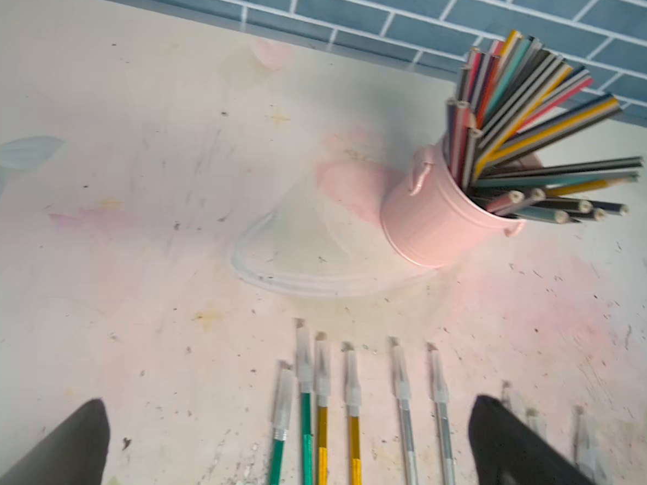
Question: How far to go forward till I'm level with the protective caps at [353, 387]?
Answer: 14.1 cm

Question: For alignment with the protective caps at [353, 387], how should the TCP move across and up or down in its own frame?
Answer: right 5.4 cm / down 18.2 cm

